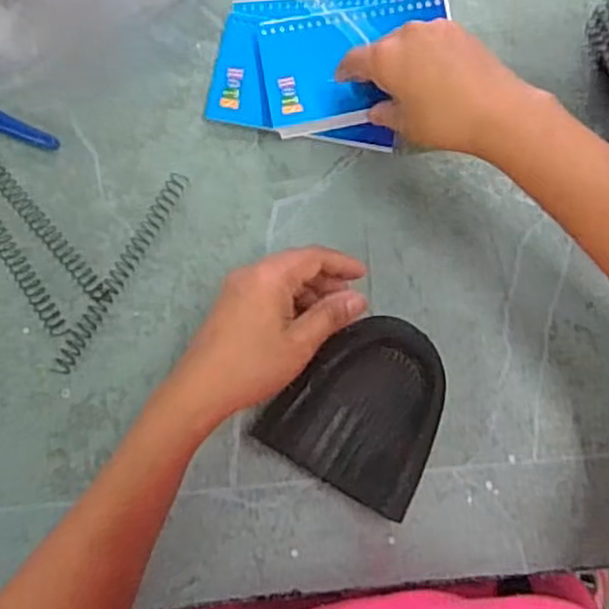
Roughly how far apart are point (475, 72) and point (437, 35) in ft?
0.105

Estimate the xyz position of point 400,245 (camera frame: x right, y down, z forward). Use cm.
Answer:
(6.5, -4.0, 48.2)

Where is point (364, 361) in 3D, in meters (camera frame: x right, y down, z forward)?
(0.037, 0.034, 0.446)

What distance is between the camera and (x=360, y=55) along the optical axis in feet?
1.348

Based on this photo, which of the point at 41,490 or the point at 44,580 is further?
the point at 41,490

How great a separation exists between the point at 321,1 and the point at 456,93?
0.591 feet

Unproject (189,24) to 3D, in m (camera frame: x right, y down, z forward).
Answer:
(-0.083, -0.202, 0.512)

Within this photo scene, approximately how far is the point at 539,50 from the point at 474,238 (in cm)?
14.8

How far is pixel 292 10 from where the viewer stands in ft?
1.653

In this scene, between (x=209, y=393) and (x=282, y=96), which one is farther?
(x=282, y=96)

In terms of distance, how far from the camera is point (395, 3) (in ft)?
1.602

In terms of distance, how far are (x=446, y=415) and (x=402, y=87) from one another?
20.7cm

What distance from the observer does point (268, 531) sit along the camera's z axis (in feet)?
1.514

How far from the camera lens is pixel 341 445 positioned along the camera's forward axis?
445 mm

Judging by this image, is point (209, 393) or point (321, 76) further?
point (321, 76)

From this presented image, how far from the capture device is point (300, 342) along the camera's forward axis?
1.312 ft

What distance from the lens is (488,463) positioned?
0.459 meters

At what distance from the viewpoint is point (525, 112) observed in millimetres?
369

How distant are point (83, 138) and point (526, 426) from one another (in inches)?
13.99

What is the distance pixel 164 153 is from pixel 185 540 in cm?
25.3

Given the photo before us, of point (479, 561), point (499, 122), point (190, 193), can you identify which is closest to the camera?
point (499, 122)

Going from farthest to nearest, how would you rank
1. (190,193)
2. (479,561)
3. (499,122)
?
1. (190,193)
2. (479,561)
3. (499,122)

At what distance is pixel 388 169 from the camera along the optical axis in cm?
49.1
